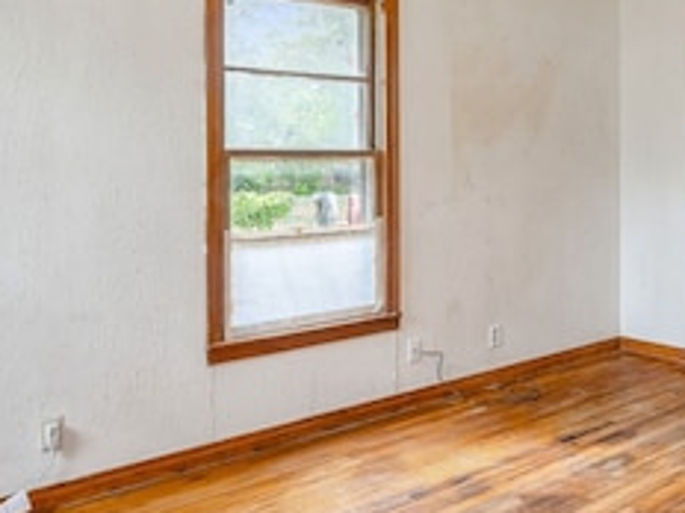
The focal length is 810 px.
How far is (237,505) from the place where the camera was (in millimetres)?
3370

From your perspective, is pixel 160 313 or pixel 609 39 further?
pixel 609 39

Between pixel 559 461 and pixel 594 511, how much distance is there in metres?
0.51

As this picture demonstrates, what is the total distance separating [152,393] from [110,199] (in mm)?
826

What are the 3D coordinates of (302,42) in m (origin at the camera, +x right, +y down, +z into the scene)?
(-0.17, -1.05, 4.00)

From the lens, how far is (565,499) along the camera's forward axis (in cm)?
311

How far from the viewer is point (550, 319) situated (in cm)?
496

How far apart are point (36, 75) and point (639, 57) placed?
3.55 meters

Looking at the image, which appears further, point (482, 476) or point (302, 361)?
point (302, 361)

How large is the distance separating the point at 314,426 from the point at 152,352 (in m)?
0.88

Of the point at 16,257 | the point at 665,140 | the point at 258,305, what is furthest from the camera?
the point at 665,140

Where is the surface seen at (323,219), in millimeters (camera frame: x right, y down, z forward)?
(-61, -196, 4135)

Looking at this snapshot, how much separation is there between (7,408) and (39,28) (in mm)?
1422

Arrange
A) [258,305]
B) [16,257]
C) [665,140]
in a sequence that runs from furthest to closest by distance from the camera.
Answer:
[665,140], [258,305], [16,257]

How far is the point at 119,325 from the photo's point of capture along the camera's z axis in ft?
11.8

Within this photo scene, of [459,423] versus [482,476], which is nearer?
[482,476]

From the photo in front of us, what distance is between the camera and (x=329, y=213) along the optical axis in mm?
4154

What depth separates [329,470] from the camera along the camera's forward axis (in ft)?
11.9

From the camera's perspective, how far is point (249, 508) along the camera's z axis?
10.9 ft

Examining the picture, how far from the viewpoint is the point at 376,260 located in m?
4.30

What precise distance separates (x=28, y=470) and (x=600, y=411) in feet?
8.36

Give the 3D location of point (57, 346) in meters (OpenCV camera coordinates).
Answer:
(-1.03, 0.32, 3.50)

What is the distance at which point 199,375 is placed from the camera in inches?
150
